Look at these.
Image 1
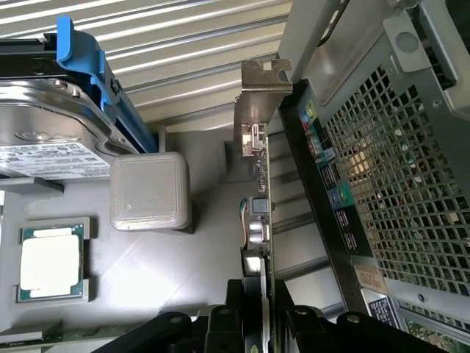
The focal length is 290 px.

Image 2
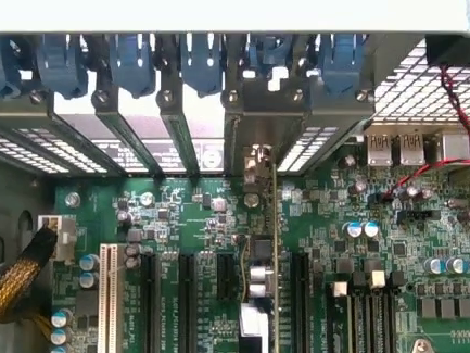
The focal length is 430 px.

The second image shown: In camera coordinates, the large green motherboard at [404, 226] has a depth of 24 cm.
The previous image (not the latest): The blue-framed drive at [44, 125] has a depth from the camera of 13 cm.
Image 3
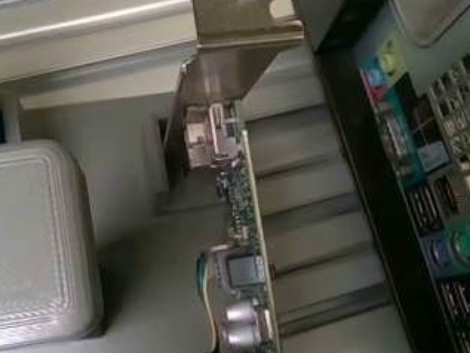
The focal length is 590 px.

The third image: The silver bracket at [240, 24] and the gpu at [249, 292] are 7 cm apart.
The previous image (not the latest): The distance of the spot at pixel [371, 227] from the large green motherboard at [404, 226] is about 2 cm.
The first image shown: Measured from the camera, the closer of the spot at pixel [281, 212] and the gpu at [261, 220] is the gpu at [261, 220].
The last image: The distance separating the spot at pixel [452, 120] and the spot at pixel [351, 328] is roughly 9 cm.
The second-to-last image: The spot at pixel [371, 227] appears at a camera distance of 23 cm.
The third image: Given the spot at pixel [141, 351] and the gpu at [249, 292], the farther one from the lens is the spot at pixel [141, 351].
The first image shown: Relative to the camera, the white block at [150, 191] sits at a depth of 11 cm.
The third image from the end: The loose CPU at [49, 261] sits 22 cm from the camera.
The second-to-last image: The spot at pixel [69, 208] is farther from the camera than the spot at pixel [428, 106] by 4 cm.
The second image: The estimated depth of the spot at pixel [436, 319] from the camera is 23 cm.
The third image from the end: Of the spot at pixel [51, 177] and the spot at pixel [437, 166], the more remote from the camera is the spot at pixel [51, 177].
